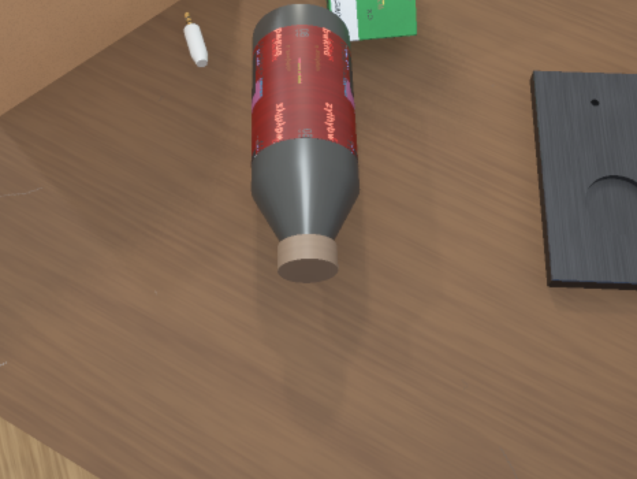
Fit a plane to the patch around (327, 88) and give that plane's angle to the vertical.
61 degrees.
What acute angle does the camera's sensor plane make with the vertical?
64 degrees.
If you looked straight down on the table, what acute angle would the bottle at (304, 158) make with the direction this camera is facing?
2 degrees.
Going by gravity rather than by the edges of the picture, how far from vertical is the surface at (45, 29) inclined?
0 degrees.
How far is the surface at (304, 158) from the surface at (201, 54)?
134 mm.
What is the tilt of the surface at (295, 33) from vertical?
86 degrees.
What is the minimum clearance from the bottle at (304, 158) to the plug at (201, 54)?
36 mm.
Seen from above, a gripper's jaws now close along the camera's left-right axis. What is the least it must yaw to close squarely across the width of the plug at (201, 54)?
14 degrees.
